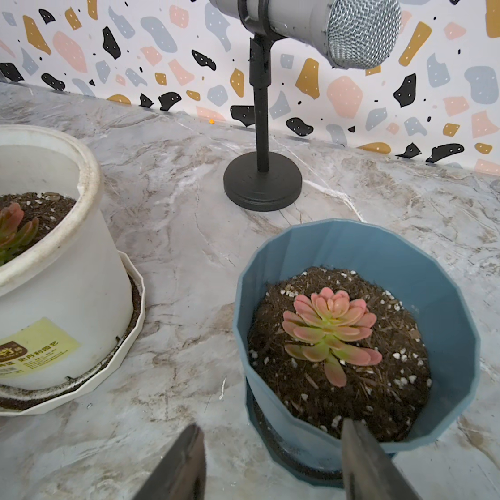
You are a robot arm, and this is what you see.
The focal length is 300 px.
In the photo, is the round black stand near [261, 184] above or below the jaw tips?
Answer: above
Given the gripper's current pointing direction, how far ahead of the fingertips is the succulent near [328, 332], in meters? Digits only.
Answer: 0.095
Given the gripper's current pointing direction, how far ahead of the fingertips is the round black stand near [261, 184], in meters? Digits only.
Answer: 0.341
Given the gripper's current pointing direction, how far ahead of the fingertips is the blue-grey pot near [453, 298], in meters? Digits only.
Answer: 0.094
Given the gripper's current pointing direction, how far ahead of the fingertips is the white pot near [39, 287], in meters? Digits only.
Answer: 0.093
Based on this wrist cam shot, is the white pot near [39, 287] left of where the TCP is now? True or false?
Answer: true
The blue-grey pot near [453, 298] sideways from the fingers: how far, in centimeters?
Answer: right 10.7
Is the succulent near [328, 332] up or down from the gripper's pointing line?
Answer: down
